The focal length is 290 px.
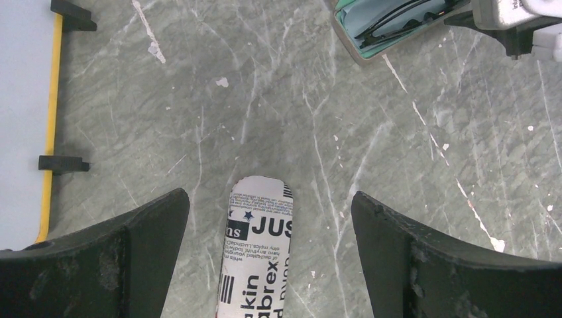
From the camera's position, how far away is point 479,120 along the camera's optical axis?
1.091 feet

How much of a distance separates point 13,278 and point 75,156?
0.926 ft

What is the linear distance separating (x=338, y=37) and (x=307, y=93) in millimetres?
78

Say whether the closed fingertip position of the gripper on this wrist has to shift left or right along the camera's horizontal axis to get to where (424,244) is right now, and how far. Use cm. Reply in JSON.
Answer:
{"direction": "right", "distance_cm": 4.6}

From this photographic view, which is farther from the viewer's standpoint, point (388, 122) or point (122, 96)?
point (388, 122)

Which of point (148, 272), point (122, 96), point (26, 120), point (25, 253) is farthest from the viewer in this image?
point (122, 96)

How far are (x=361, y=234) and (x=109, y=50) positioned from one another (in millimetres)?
315

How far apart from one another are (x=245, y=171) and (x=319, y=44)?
6.54 inches

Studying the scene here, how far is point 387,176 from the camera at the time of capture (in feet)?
1.03

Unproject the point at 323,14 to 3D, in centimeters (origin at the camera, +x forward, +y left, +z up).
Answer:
(32.9, -5.0, 17.0)

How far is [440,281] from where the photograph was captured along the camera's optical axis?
0.07 meters

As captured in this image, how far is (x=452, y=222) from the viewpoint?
315 millimetres

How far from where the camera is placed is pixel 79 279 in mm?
69

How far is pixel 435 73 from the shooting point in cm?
33.4

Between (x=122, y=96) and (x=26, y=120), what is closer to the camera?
(x=26, y=120)

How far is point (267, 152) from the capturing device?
0.30 metres

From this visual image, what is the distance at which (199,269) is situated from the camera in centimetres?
28.5

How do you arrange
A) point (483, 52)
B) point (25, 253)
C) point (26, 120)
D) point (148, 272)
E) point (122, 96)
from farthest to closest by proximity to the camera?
point (483, 52), point (122, 96), point (26, 120), point (148, 272), point (25, 253)

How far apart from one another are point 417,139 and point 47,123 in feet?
1.23

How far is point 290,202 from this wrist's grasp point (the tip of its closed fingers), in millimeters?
129

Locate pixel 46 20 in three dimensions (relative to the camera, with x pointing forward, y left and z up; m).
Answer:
(0.265, 0.219, 0.131)

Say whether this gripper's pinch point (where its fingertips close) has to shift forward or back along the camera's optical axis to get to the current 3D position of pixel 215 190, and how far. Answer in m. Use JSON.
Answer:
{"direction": "forward", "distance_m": 0.145}

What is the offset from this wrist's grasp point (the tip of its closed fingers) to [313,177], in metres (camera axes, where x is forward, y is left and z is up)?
(0.157, -0.042, -0.001)

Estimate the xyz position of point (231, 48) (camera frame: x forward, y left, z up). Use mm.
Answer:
(314, 53, 124)

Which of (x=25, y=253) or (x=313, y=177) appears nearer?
(x=25, y=253)

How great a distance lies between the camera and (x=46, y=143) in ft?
0.85

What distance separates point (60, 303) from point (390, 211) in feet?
0.34
